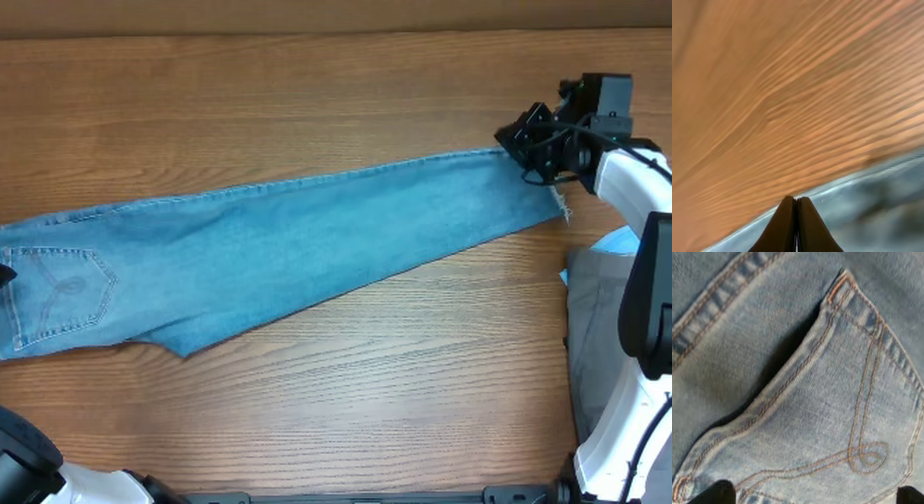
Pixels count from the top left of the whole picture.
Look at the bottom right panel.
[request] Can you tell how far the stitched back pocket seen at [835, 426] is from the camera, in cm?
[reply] about 23.1 cm
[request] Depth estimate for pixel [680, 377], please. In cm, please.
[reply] about 18.8 cm
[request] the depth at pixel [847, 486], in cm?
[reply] about 24.8 cm
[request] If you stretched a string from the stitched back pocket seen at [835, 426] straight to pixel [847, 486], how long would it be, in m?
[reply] about 0.058 m
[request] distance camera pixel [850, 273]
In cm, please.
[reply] about 20.6 cm
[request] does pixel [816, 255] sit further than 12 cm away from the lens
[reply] yes
